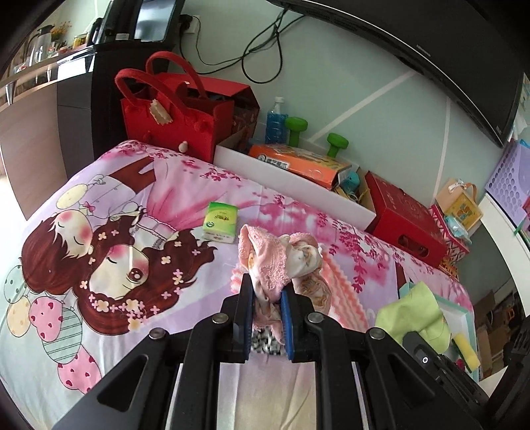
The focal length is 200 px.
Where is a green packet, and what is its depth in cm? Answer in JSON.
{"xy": [221, 215], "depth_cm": 30.2}
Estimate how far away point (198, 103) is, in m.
0.380
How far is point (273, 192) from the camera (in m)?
0.432
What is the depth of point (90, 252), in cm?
20.1
